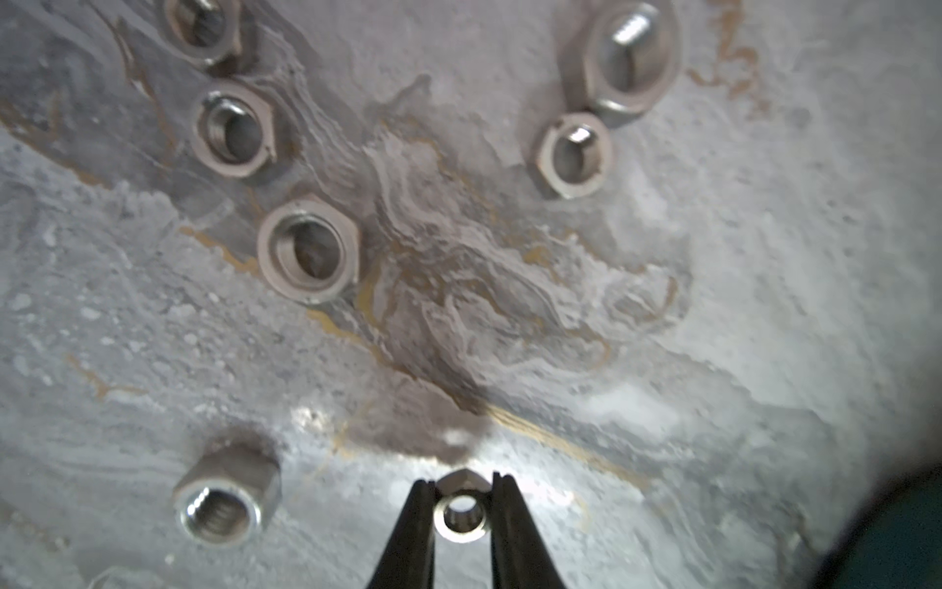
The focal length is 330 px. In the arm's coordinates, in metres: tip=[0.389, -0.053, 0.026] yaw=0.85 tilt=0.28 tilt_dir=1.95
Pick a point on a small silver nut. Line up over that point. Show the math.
Small silver nut: pixel (459, 515)
Going straight down, the gripper lands at: (462, 488)
Error right in the picture ≈ -0.001 m
Error up in the picture ≈ -0.008 m
Picture right, in the arm's axes = (cos(yaw), sin(yaw)) = (cos(0.85), sin(0.85)) = (0.660, 0.751)
Picture up, in the arm's axes = (-sin(yaw), cos(yaw)) = (-0.751, 0.660)
Move = error right * picture right + error up * picture up = -0.001 * (0.660, 0.751) + (-0.008) * (-0.751, 0.660) = (0.005, -0.006) m
Goal = tip + move = (0.389, -0.053) + (0.005, -0.006) = (0.394, -0.059) m
Distance to move = sqrt(0.005^2 + (-0.006)^2) = 0.008 m
Lined up already (within 0.02 m)? 0.008 < 0.02, so yes
